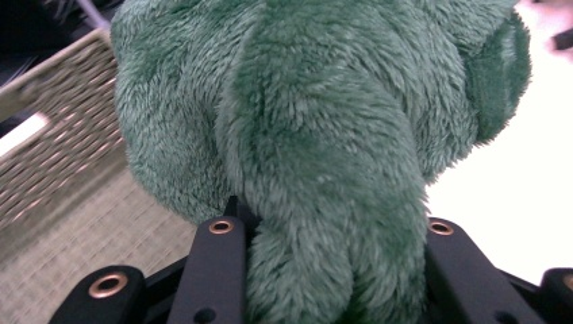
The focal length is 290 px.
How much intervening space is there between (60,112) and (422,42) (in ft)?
0.993

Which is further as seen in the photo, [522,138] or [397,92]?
[522,138]

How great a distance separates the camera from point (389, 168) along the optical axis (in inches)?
2.68

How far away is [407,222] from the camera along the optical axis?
0.219ft

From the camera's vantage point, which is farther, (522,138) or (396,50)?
(522,138)

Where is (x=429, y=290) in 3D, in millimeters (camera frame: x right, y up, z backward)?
(33, -29, -67)

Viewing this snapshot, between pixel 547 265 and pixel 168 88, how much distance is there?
0.321 m

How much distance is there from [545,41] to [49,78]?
0.524 m

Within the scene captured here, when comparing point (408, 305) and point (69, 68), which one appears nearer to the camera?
point (408, 305)

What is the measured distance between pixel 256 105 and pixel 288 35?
2.0cm

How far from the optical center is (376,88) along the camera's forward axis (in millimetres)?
71

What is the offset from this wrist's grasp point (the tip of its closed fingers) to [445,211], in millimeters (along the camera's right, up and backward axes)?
(138, -38, -159)

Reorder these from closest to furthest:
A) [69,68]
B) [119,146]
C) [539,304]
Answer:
1. [539,304]
2. [69,68]
3. [119,146]

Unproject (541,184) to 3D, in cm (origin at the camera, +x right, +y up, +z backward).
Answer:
(24.2, -2.1, -27.7)

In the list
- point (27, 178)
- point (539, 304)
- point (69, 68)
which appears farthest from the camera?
point (27, 178)

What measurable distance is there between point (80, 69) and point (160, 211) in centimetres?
14.4

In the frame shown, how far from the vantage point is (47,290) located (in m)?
0.266

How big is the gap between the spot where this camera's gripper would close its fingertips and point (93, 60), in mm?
244

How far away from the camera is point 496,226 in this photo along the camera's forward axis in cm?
26.3

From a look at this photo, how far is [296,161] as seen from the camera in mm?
70

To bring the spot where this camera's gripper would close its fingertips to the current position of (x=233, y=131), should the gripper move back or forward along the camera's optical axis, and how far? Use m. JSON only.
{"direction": "back", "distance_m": 0.037}

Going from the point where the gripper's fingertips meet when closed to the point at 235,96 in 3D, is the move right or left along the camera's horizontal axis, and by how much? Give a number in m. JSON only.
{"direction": "left", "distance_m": 0.023}

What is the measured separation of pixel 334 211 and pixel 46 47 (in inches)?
67.67

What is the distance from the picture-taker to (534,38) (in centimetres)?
35.5

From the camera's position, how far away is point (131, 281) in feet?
0.199

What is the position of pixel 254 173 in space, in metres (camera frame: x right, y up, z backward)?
(-0.008, -0.003, -0.074)

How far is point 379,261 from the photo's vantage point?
0.065 m
